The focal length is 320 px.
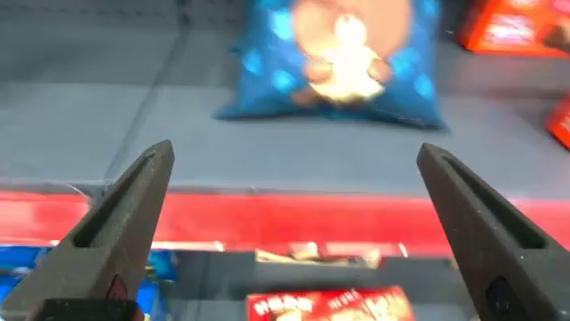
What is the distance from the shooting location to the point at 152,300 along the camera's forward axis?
1.530 feet

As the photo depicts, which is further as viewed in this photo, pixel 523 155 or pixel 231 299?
pixel 231 299

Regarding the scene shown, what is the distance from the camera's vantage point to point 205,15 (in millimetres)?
437

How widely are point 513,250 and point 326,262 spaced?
610 millimetres

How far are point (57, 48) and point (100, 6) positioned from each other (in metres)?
0.09

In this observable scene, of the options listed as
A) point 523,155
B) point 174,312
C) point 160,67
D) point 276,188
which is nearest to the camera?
point 276,188

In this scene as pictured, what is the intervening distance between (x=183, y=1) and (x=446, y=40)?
38.1cm

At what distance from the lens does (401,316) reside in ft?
1.63

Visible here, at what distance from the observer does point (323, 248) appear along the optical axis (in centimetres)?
24.8

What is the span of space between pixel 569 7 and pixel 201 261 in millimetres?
708

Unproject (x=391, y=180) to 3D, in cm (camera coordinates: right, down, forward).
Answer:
(8.1, 1.5, 24.7)

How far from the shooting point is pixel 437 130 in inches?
11.89

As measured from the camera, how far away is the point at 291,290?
626 millimetres

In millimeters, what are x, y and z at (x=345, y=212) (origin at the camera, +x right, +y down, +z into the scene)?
(44, 38, 237)

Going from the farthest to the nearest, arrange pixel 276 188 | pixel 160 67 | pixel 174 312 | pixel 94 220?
1. pixel 174 312
2. pixel 160 67
3. pixel 276 188
4. pixel 94 220

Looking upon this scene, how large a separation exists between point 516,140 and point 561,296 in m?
0.29

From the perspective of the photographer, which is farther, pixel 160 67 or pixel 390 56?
pixel 160 67

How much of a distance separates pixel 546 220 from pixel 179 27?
0.46 m

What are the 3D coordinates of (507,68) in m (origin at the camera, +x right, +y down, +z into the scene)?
(0.285, -0.118, 0.417)

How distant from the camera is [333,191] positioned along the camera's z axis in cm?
23.5

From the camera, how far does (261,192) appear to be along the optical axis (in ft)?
0.76

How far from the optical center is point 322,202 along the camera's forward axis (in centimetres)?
23.4

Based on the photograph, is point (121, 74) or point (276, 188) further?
point (121, 74)
